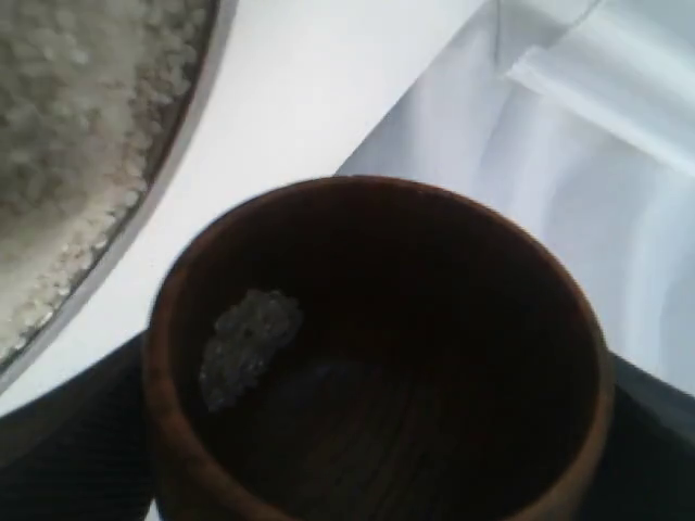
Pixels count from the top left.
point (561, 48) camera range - 29.1 inches
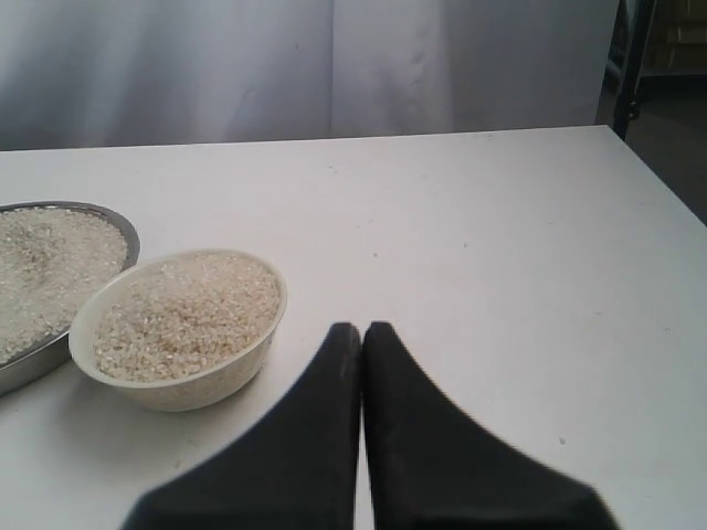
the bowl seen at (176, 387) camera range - 11.5 inches
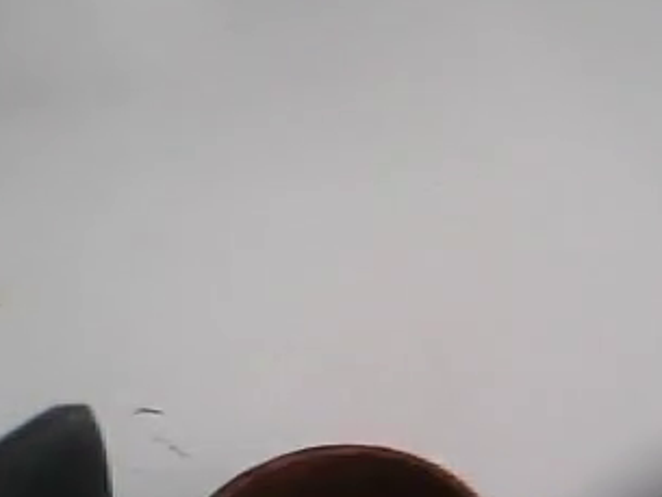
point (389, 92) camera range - 21.2 inches
